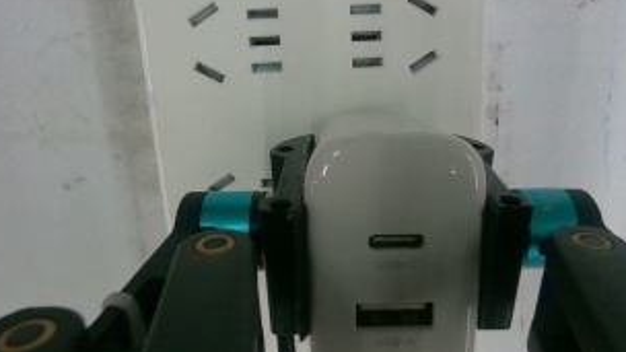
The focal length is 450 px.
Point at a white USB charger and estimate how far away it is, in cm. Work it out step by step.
Pixel: (394, 262)
Edges: (311, 269), (478, 269)
Apparent size = 478 - 311 = 167 px
Physical size ≈ 3.2 cm
Distance from the camera = focal length · physical size / apparent size = 450 · 3.2 / 167 = 8.6 cm
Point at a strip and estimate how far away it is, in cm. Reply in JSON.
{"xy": [311, 46], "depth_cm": 11.2}
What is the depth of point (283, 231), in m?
0.081
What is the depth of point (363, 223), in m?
0.084
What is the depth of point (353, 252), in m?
0.086
